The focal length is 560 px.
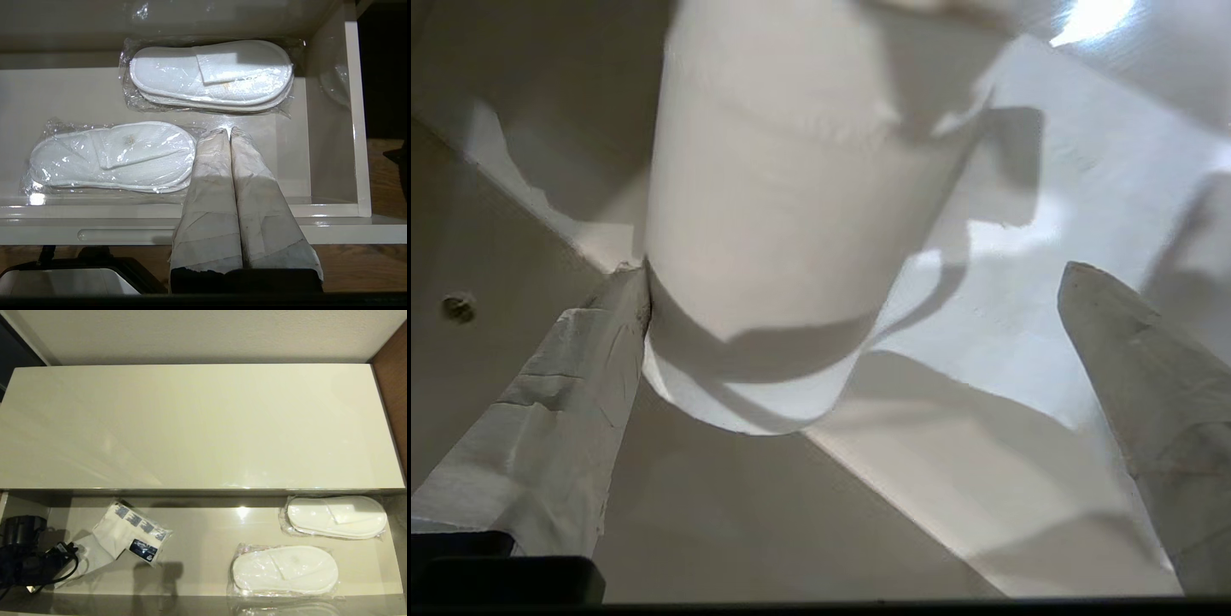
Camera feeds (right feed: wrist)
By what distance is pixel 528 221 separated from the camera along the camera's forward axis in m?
0.16

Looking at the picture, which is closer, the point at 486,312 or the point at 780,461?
the point at 486,312

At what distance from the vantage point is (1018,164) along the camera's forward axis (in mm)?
142

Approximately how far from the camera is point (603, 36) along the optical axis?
0.13m

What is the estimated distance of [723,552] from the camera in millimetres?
163

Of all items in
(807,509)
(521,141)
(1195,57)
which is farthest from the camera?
(807,509)

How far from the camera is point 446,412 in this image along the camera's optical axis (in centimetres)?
12.1

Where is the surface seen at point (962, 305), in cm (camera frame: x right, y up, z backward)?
(4.3, 0.1, -17.1)

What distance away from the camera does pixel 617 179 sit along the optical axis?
6.20 inches

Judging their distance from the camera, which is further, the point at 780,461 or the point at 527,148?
the point at 780,461

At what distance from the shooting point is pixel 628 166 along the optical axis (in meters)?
0.15

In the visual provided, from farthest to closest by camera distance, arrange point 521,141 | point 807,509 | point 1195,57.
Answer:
point 807,509, point 521,141, point 1195,57

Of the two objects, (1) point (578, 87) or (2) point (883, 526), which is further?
(2) point (883, 526)

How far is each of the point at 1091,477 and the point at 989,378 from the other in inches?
2.73

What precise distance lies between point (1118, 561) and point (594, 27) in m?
0.29

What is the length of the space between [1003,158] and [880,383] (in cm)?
8.9

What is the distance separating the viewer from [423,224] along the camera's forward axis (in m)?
0.14

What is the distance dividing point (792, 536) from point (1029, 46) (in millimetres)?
160

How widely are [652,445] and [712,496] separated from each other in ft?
0.08

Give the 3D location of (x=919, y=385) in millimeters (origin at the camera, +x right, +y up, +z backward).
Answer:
(34, -27, -195)

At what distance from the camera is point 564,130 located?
0.15 m

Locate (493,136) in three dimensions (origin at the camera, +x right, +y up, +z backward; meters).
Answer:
(-0.093, 0.048, -0.151)

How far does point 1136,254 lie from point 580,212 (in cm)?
16.1
